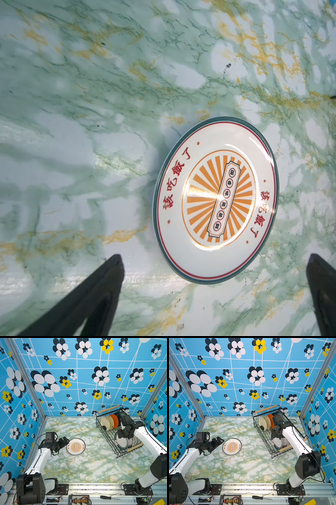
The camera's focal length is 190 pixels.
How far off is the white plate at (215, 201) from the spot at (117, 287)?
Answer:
0.15 meters
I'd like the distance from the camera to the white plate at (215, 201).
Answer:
0.22 meters
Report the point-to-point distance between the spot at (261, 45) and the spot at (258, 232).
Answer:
0.25 meters
